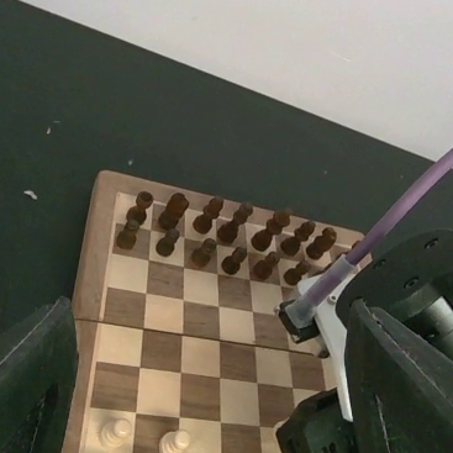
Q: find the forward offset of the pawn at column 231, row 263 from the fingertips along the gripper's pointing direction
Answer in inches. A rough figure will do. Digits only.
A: 10
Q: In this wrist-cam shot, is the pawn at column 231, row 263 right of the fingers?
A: Yep.
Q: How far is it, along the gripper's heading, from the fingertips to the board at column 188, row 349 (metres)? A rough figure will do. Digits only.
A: 0.19
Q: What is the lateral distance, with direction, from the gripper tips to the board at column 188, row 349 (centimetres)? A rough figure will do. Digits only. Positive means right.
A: -2
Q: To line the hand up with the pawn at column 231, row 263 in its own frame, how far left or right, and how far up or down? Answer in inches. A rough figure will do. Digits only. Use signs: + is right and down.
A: (1, 7)
